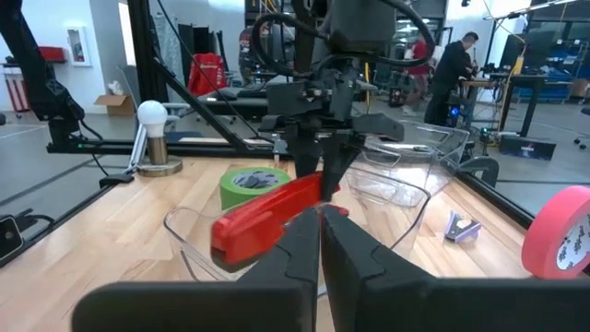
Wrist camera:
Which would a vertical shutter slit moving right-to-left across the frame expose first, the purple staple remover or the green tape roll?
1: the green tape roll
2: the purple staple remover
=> 2: the purple staple remover
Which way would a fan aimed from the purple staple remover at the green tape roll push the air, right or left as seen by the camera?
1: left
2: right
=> 1: left
